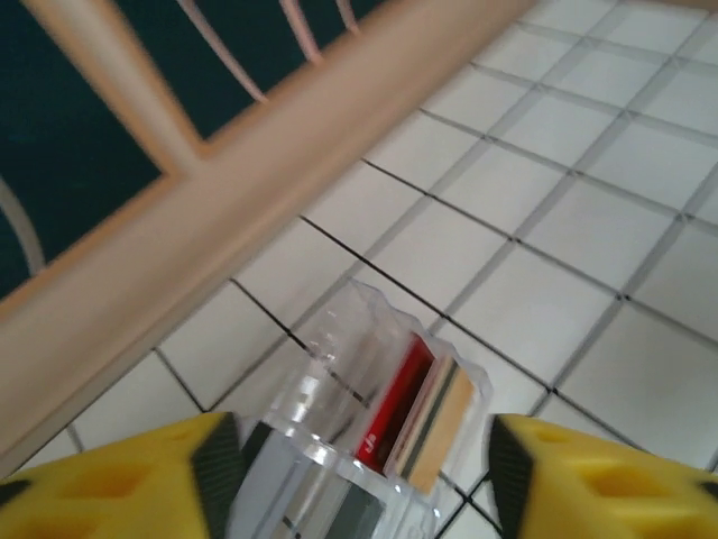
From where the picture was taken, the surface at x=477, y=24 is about 59.2 cm away.
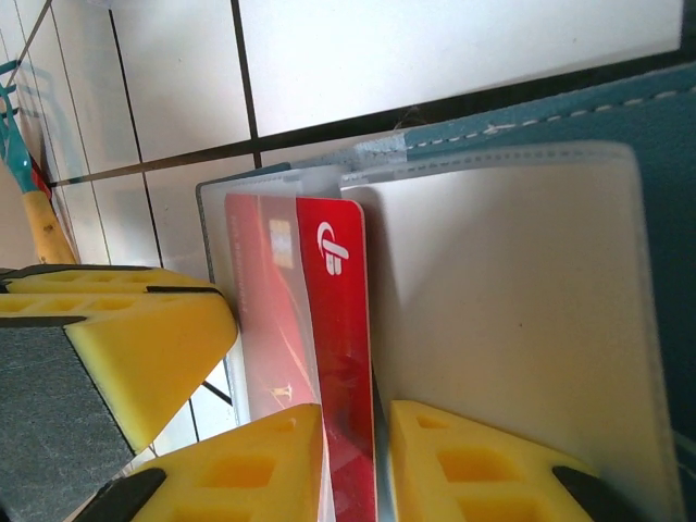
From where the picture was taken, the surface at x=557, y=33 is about 5.9 cm away.
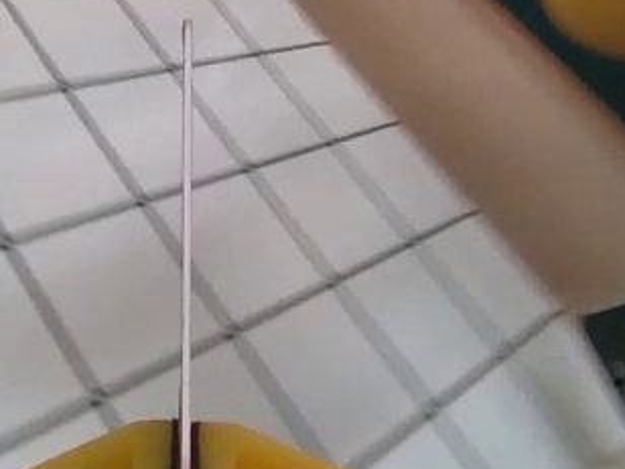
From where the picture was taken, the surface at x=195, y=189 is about 53.0 cm away.
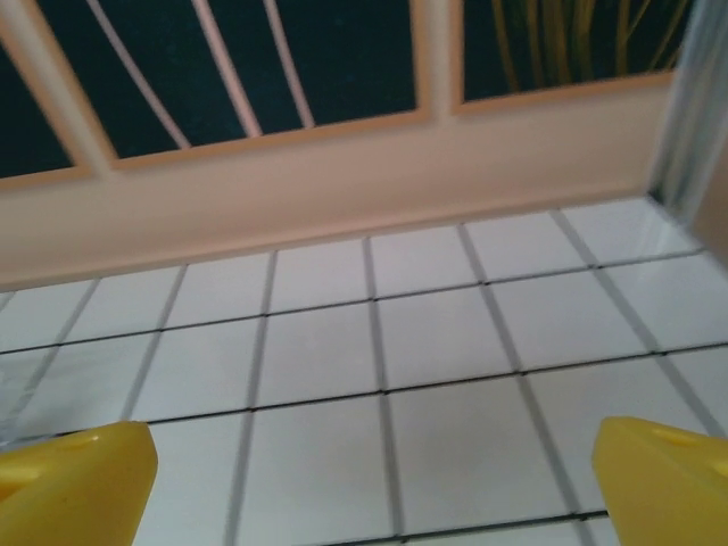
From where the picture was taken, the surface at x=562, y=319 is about 35.7 cm away.
